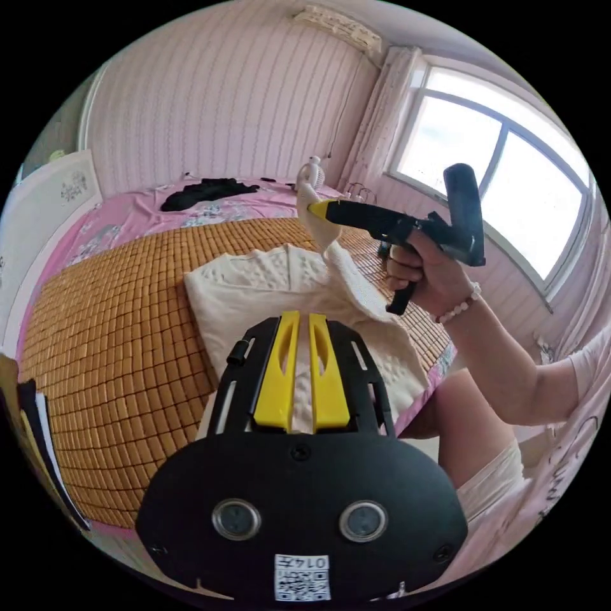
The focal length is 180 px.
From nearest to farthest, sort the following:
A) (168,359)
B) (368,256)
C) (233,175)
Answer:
(168,359) → (368,256) → (233,175)

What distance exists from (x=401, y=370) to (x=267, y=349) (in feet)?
1.26

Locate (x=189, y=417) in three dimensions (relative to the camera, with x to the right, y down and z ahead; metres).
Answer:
(-0.191, 0.171, 0.224)

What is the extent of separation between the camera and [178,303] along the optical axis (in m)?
0.36

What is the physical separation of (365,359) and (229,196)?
1.21 meters

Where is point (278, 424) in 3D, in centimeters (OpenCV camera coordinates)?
(-1.1, 4.2, 5.9)

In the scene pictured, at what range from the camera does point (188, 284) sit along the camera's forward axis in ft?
1.25

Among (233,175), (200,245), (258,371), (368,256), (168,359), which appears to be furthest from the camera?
(233,175)

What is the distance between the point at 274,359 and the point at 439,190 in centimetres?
237.6

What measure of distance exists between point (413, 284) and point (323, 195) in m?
1.50

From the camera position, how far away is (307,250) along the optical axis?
2.109 feet

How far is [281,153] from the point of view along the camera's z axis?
1395 millimetres

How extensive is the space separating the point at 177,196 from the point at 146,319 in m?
0.84

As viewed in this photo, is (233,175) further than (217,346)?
Yes

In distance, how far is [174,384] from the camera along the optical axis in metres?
0.25

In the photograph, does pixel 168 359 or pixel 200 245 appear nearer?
pixel 168 359

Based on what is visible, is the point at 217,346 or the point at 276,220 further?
the point at 276,220

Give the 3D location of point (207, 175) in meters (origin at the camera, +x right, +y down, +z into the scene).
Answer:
(-0.931, -1.254, 1.223)

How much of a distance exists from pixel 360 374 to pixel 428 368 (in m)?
0.46

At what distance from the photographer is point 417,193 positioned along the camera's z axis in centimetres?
147.3

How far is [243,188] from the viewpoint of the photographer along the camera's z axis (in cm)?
101.1

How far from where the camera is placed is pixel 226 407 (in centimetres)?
6.2

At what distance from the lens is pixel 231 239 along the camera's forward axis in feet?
1.93
